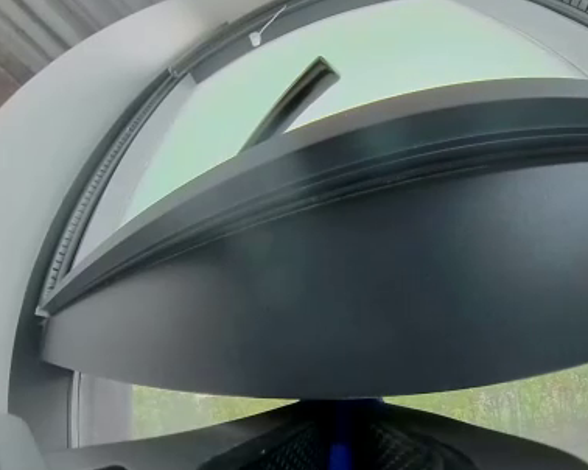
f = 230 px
Question: Of the surface at [408, 380] and the surface at [254, 344], which sits deeper in the scene? Reply in plain English.
Answer: Comparing the surface at [254, 344] and the surface at [408, 380], the more distant object is the surface at [254, 344].

Question: Of the surface at [291, 145] and the surface at [386, 371], which sits deeper in the scene? Reply in plain English.
Answer: Comparing the surface at [386, 371] and the surface at [291, 145], the more distant object is the surface at [291, 145].

Question: Of the surface at [487, 249] and the surface at [344, 227], which sits deeper in the scene? Reply in plain English.
Answer: Comparing the surface at [344, 227] and the surface at [487, 249], the more distant object is the surface at [344, 227].

Question: From this vantage point, how far off is the surface at [425, 204]? Reply in plain English.
Answer: From the lens, the surface at [425, 204] is about 80 millimeters away.

